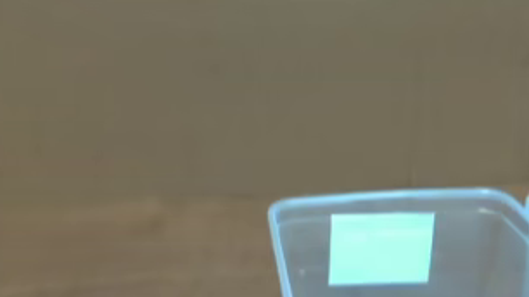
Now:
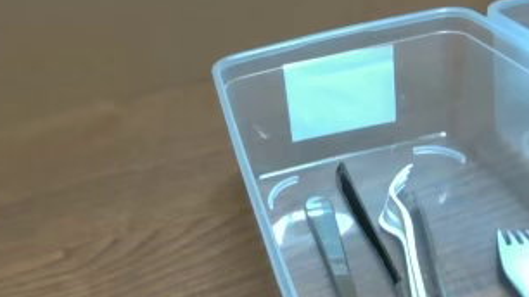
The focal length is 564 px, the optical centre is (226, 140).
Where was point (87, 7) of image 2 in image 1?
[155, 115]
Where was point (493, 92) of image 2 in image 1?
[524, 276]
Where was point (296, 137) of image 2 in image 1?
[333, 280]
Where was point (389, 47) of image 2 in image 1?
[431, 215]
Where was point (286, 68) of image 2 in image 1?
[333, 217]
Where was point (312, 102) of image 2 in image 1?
[352, 252]
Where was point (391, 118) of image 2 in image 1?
[424, 279]
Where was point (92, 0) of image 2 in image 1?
[160, 109]
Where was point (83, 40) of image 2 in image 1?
[145, 142]
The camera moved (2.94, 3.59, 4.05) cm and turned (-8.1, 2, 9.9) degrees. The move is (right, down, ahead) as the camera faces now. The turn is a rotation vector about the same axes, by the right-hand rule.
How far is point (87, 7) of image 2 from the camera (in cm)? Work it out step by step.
Same point in image 1: (155, 115)
Lens distortion: small
With the camera's turn undone = (155, 115) rotated by (8.1, -2, -9.9) degrees = (123, 49)
Disparity in y = 49 - 7 = 42 px
Pixels from centre = 49 - 140 = -91 px
Depth = (focal length · move down - pixels from centre · move ahead) / disparity = (564 · 3.59 - (-91) · 4.05) / 42 = (2024.76 - (-368.55)) / 42 = 2393.31 / 42 = 57.0 cm
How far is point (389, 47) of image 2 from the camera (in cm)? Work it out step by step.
Same point in image 1: (431, 215)
Lens distortion: small
With the camera's turn undone = (431, 215) rotated by (8.1, -2, -9.9) degrees = (411, 101)
Disparity in y = 101 - 47 = 54 px
Pixels from centre = 101 - 140 = -39 px
Depth = (focal length · move down - pixels from centre · move ahead) / disparity = (564 · 3.59 - (-39) · 4.05) / 54 = (2024.76 - (-157.95)) / 54 = 2182.71 / 54 = 40.4 cm
